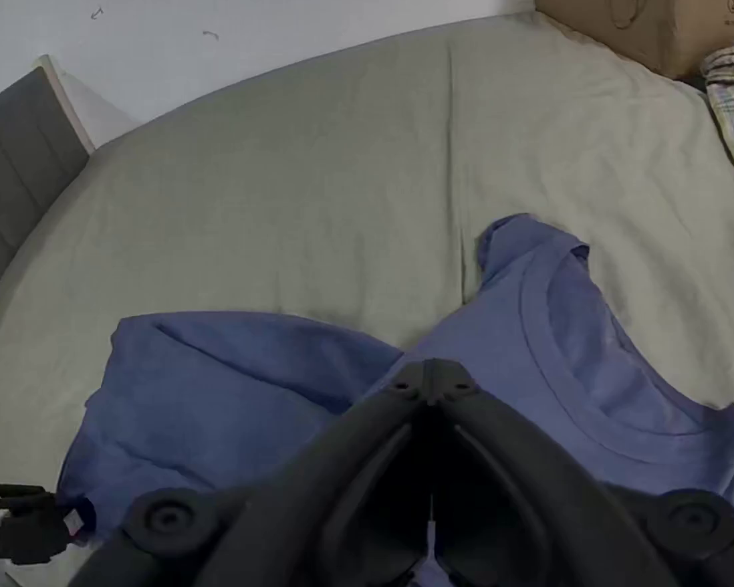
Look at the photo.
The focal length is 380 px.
distance from camera to pixel column 204, row 251:
44 centimeters
distance from pixel column 204, row 251 to pixel column 567, row 359:
40 centimeters
d(pixel column 382, row 107, pixel column 569, row 117):
29 centimeters
